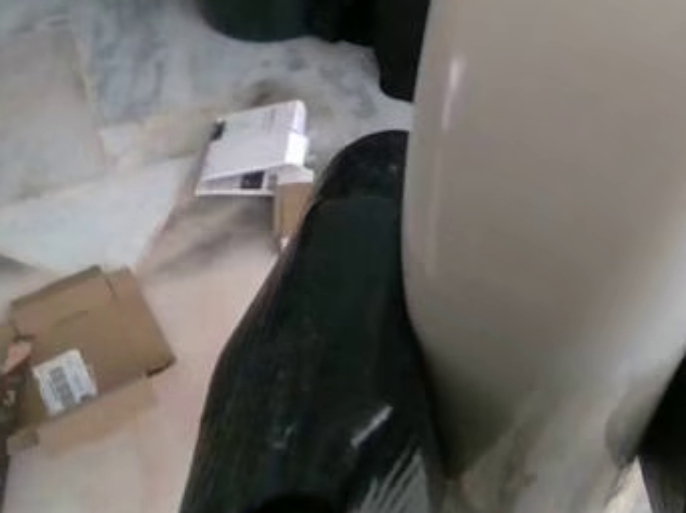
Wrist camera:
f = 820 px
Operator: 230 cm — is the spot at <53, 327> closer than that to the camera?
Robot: Yes.
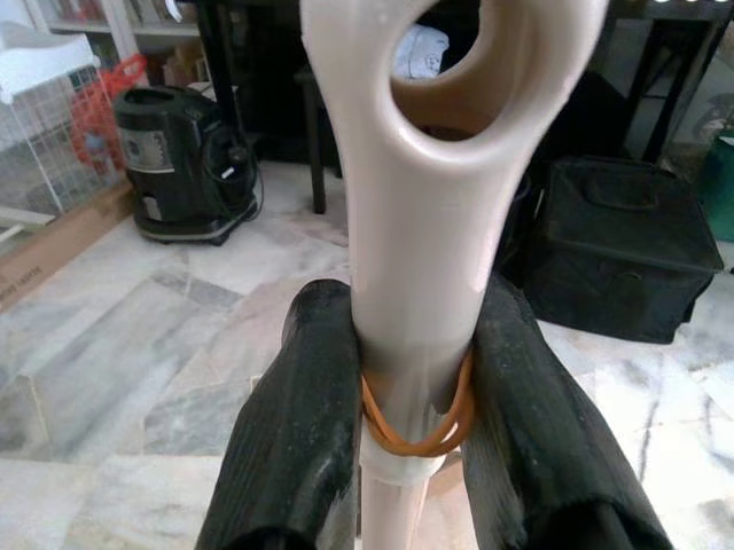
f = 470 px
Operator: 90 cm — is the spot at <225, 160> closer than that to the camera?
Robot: No.
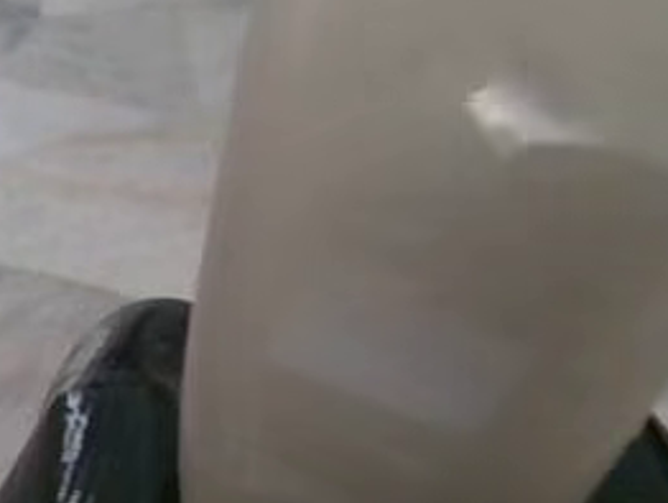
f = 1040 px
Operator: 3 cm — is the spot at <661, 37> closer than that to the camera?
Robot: No.
